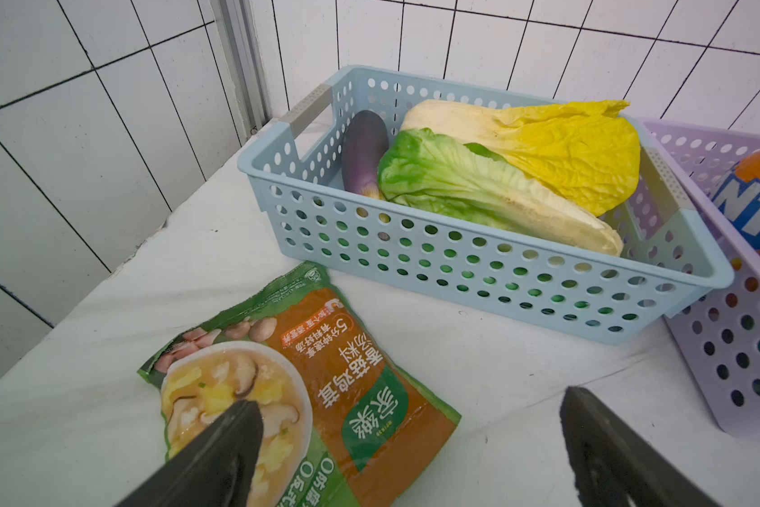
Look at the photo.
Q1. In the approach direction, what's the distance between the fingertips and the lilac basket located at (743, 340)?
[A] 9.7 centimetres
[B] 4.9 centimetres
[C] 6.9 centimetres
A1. C

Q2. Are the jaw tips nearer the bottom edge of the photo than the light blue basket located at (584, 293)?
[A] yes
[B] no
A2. A

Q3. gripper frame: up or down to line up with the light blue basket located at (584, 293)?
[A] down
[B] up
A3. A

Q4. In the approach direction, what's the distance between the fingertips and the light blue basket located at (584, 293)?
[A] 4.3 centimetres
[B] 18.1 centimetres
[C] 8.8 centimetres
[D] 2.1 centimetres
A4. C

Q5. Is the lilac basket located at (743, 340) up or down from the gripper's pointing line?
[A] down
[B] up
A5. A

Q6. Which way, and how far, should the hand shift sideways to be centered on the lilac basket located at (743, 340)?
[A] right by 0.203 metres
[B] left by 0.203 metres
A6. A

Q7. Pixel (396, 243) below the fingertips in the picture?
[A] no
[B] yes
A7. A

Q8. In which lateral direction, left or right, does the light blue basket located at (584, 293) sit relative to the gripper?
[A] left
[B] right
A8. B

